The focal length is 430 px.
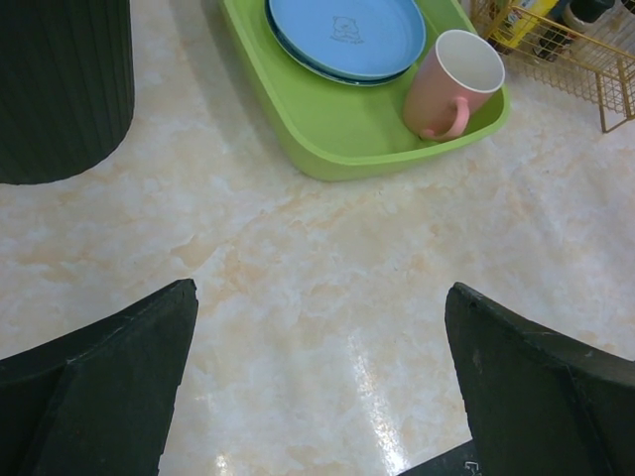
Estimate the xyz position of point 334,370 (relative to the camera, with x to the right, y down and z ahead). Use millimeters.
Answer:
(16, 122, 394)

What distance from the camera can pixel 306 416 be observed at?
0.373 meters

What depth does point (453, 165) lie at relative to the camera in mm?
526

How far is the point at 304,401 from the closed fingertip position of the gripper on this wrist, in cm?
26.0

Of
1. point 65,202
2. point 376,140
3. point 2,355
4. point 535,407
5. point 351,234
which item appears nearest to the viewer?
point 535,407

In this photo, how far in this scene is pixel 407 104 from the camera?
50.5cm

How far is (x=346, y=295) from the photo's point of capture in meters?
0.425

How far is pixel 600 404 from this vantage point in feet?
0.218

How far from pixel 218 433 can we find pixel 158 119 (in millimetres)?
310

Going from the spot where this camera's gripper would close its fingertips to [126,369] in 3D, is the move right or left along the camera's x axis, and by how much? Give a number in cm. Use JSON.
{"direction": "left", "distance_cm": 4.3}

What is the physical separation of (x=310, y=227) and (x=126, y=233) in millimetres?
175

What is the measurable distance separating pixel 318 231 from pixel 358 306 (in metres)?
0.086

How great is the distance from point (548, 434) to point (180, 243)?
0.363m

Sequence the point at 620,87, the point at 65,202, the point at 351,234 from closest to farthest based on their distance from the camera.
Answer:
the point at 65,202 → the point at 351,234 → the point at 620,87

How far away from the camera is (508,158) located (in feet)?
1.822

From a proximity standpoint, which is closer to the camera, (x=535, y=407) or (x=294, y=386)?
(x=535, y=407)

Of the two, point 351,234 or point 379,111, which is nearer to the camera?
point 351,234

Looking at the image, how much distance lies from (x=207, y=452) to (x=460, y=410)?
23.7 cm

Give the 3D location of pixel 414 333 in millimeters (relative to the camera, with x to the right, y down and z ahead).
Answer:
(97, 96, 429)

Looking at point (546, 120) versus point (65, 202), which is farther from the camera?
point (546, 120)

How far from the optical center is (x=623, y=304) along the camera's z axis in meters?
0.516

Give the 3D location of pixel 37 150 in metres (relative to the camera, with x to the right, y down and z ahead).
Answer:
(-0.227, -0.071, 0.344)

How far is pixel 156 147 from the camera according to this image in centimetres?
42.9

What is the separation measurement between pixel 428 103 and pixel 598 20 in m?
0.260

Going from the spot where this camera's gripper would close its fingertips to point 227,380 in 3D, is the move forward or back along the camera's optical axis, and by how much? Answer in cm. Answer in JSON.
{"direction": "forward", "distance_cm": 21.8}

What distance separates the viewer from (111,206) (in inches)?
15.55

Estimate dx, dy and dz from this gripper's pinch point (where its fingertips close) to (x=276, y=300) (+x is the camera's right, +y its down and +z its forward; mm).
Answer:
(-39, 40, 254)
